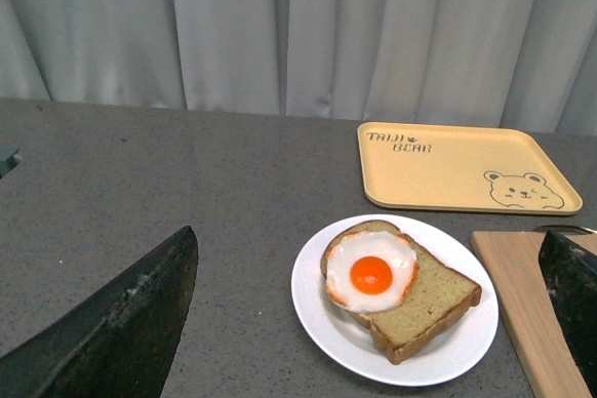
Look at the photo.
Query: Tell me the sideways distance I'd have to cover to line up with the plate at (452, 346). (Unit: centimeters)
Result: 10.3 cm to the right
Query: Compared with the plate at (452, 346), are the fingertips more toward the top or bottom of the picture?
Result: top
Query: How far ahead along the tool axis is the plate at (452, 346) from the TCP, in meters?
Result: about 0.157 m
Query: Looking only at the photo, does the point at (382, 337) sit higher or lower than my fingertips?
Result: lower
